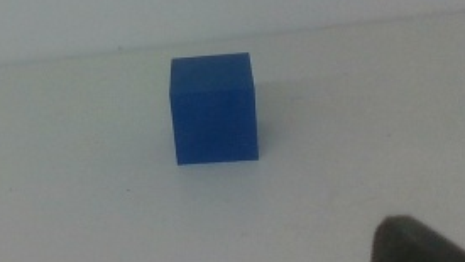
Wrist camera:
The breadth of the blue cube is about 5.0 cm.
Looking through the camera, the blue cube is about 45.7 cm away.
